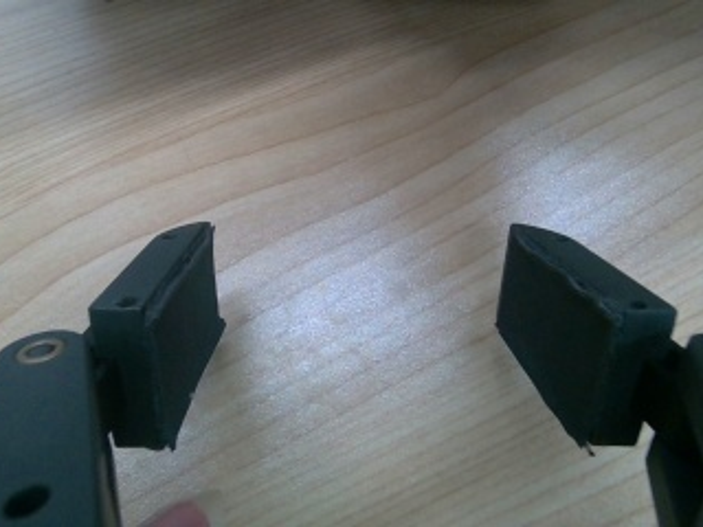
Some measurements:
Query: So how far away from us is pixel <16, 266> in this picture?
(A) 7.5cm
(B) 4.8cm
(C) 11.6cm
(D) 17.9cm
Result: C
Query: Can you tell how far pixel <361, 418> is from the camera?
(A) 19.4cm
(B) 10.4cm
(C) 35.9cm
Result: B
Query: Please tell me the depth of pixel <495, 152> as seen from the camera.
(A) 3.1cm
(B) 6.5cm
(C) 1.5cm
(D) 13.4cm
Result: D
Query: How far from the camera would you say pixel <262, 187> is?
(A) 12.7cm
(B) 25.9cm
Result: A
Query: From the camera's viewpoint, is pixel <148, 394> closer in than pixel <475, 343>?
(A) Yes
(B) No
Result: A
Query: dist pixel <361, 418> to pixel <260, 135>?
(A) 8.2cm
(B) 26.0cm
(C) 14.6cm
(D) 46.4cm
Result: A
Query: Compute the depth of pixel <260, 135> in camera coordinates.
(A) 13.4cm
(B) 27.5cm
Result: A
Query: What is the direct line distance between pixel <16, 266> and pixel <495, 152>?
(A) 27.2cm
(B) 13.0cm
(C) 6.2cm
(D) 57.2cm
Result: B
